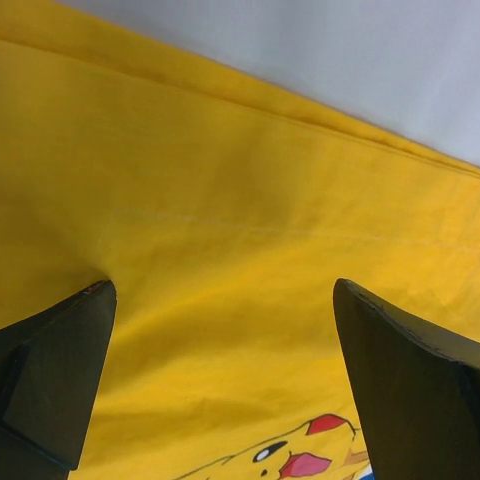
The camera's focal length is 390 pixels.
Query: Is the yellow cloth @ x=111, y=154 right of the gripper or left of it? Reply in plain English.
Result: Hmm, left.
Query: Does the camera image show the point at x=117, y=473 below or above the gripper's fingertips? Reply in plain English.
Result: The point at x=117, y=473 appears below the gripper's fingertips in the camera image.
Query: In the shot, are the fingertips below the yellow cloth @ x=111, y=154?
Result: Yes.
